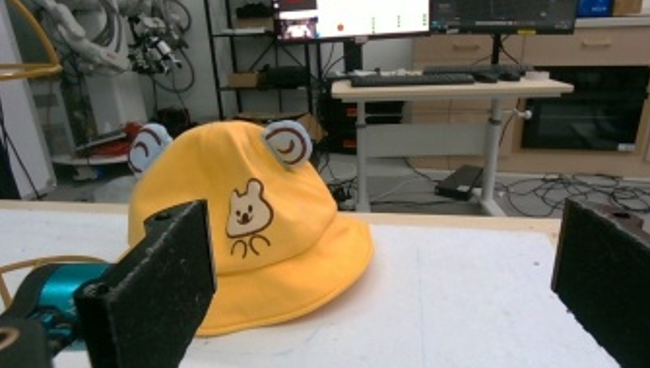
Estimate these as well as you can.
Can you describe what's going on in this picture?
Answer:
A yellow hat with a cartoon animal face and two round ear-like decorations sits on a white table, with dark gripper jaws at either side of the view. Behind it is a cluttered workspace with a desk, monitors, shelving and cables on the floor. Some robotic-looking machinery stands at the upper left.
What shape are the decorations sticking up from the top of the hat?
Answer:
They are rounded, like little ears or bulging eyes.
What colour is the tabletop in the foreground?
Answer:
White
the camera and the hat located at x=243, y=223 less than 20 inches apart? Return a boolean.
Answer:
True
